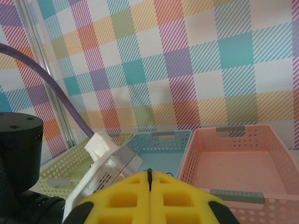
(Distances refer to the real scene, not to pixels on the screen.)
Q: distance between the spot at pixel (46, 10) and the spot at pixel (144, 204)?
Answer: 38.0 inches
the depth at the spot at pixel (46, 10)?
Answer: 30.9 inches
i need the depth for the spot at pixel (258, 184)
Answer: 16.2 inches
